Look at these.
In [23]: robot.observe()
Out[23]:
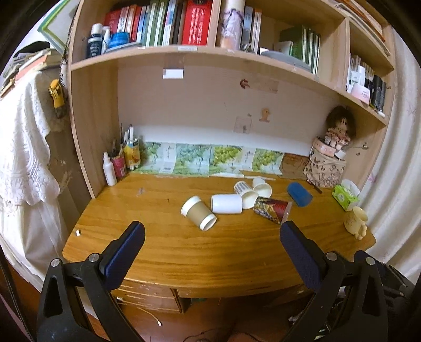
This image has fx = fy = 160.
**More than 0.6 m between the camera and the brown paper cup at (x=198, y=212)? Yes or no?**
No.

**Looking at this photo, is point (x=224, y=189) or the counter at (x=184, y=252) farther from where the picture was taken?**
Point (x=224, y=189) sits farther back.

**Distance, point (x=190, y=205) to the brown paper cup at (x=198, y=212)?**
Close to 0.030 m.

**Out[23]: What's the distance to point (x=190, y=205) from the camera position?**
I'd estimate 0.435 m.

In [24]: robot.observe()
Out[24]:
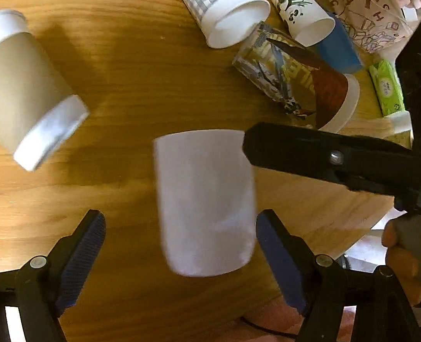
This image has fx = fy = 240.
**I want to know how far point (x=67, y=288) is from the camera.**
Close to 0.065 m.

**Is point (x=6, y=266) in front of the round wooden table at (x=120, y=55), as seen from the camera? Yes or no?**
Yes.

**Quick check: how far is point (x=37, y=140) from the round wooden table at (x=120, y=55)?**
Around 0.112 m.

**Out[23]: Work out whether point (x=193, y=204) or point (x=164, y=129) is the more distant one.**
Point (x=164, y=129) is the more distant one.

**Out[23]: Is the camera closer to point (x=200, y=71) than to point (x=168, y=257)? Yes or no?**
No.

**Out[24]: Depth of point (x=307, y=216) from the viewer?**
0.263 m from the camera.

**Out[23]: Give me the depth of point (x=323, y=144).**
The camera is 0.624 m from point (x=323, y=144).

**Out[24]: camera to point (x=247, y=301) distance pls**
Approximately 0.210 m.

